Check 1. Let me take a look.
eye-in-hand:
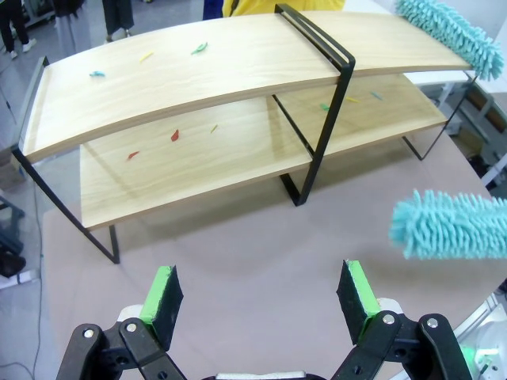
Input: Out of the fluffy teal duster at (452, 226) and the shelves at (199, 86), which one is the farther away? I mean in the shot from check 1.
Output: The fluffy teal duster.
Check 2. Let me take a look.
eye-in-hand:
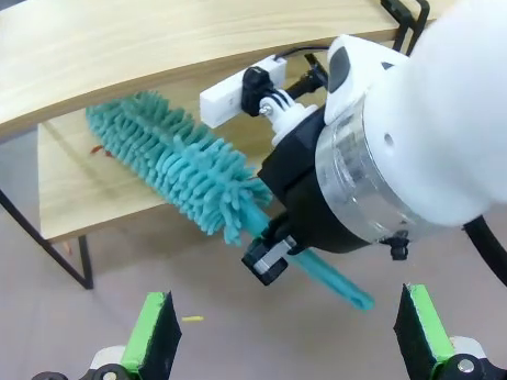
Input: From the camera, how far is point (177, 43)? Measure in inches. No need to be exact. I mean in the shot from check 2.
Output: 12 inches.
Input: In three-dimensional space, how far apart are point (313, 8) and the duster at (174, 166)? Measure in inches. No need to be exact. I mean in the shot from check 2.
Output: 8 inches.
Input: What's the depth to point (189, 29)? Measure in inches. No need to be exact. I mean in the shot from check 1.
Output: 15 inches.
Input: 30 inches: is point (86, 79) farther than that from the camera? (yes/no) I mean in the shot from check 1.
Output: No.
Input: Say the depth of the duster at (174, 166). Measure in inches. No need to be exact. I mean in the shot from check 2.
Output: 15 inches.
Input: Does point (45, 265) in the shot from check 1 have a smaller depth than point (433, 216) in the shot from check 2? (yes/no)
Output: No.
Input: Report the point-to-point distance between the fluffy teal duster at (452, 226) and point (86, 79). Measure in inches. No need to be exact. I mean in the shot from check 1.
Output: 22 inches.
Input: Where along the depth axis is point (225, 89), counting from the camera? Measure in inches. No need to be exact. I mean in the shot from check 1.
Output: 12 inches.
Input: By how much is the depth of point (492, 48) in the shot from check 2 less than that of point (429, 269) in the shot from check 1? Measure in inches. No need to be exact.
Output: 18 inches.
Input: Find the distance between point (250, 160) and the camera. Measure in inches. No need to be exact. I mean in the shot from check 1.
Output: 19 inches.
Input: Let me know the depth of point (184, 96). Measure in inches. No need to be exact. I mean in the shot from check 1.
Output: 12 inches.
